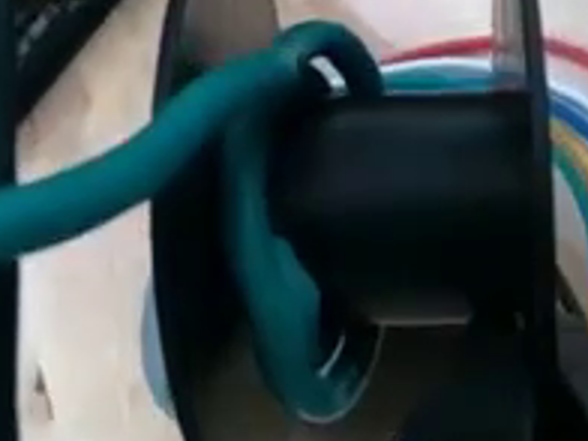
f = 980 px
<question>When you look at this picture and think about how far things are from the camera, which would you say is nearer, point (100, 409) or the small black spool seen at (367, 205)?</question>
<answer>small black spool seen at (367, 205)</answer>
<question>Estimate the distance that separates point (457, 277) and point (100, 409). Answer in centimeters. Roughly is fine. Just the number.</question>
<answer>37</answer>
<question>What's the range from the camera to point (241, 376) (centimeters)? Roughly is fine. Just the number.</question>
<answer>12</answer>
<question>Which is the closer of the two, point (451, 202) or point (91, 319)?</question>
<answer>point (451, 202)</answer>
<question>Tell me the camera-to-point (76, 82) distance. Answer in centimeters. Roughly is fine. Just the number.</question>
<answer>61</answer>
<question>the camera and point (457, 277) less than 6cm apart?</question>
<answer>Nope.</answer>
